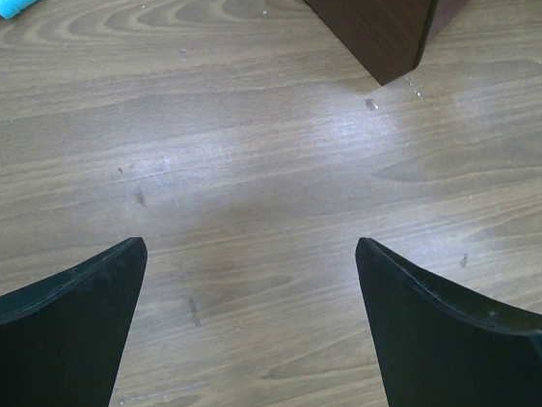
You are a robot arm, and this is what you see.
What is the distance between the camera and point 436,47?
It's 310 mm away.
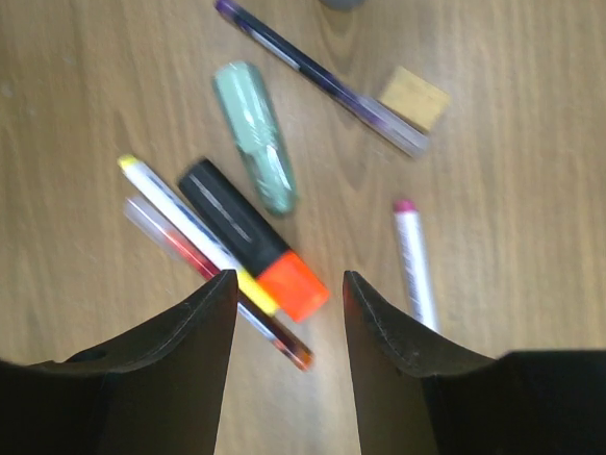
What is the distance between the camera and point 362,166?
It's 233 mm away.
